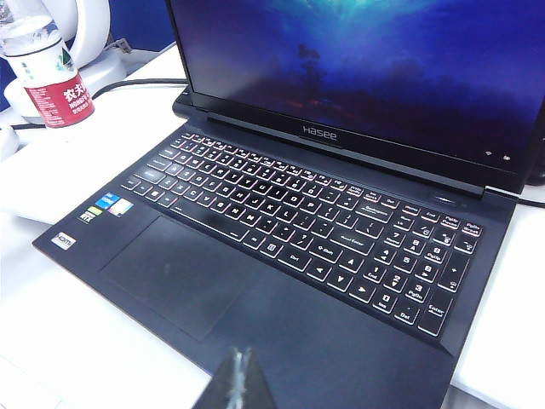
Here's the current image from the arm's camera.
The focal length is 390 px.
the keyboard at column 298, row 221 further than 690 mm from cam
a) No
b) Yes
a
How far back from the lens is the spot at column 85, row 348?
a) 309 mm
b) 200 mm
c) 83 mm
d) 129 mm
a
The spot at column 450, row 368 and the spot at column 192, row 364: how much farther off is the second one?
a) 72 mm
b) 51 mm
b
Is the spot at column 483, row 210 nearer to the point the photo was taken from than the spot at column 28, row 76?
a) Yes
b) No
a
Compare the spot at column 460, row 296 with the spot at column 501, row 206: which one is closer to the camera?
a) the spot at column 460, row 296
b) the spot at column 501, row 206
a
